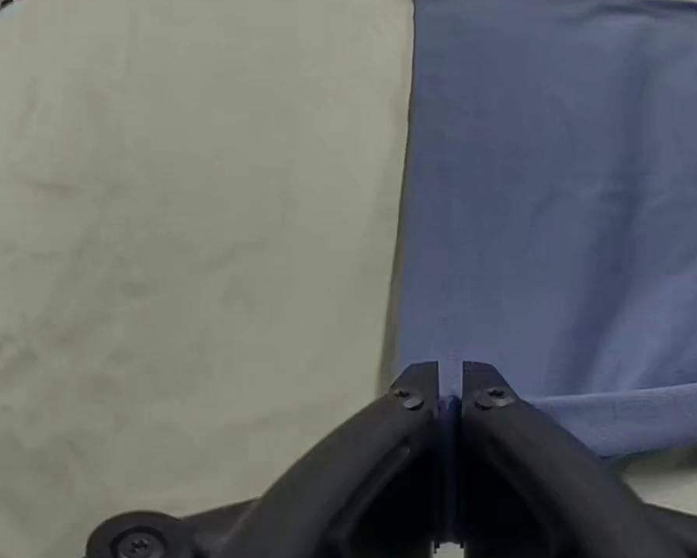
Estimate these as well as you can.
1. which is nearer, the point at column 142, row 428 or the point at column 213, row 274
the point at column 142, row 428
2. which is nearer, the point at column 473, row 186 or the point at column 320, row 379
the point at column 320, row 379
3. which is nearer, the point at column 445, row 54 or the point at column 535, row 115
the point at column 535, row 115
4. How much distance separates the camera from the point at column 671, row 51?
~0.281 meters
